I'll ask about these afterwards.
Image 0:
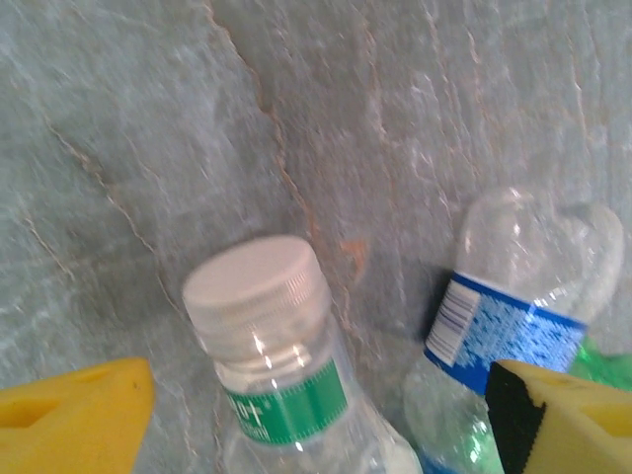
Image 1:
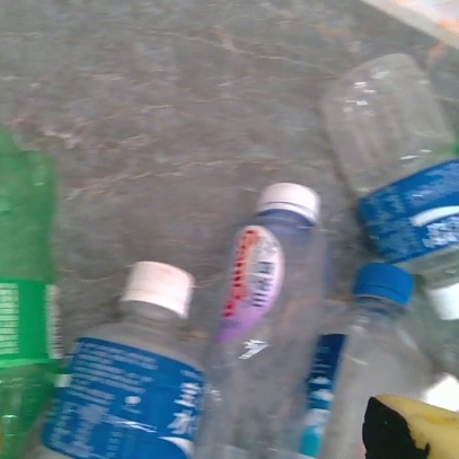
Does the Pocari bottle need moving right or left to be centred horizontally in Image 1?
Left.
